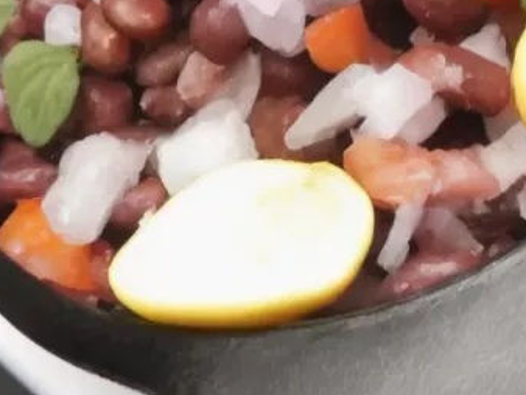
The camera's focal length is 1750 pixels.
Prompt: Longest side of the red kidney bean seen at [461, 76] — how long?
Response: about 16mm

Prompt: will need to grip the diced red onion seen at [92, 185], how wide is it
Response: about 10mm

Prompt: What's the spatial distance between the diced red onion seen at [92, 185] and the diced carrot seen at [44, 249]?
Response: about 12mm

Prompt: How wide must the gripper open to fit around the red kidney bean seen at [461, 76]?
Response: about 7mm

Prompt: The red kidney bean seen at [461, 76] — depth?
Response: about 244mm

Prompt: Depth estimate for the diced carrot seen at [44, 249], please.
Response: about 254mm

